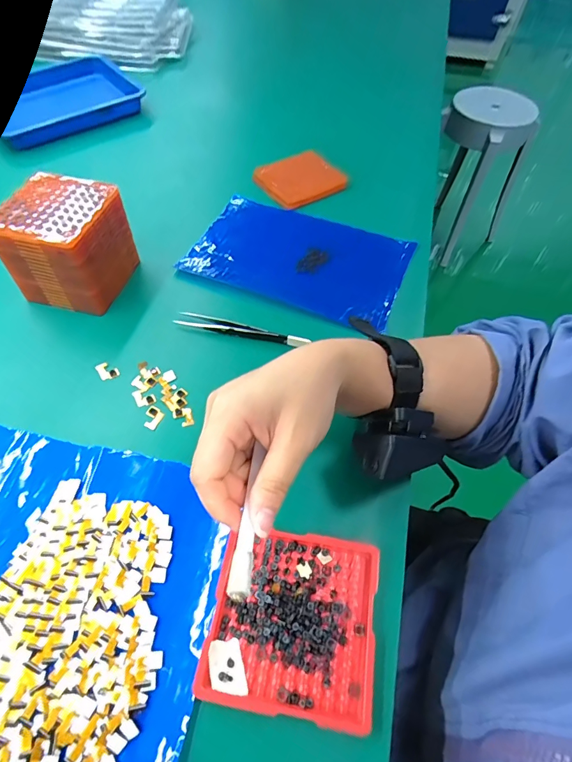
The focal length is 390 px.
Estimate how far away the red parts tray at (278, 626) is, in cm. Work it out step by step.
Opposite edges: (285, 532), (286, 716)
Physical size ≈ 11.5 cm
Apparent size = √((286 − 285)² + (716 − 532)²) = 184 px
Depth = focal length × physical size ÷ apparent size = 390 × 11.5 ÷ 184 = 24.4 cm
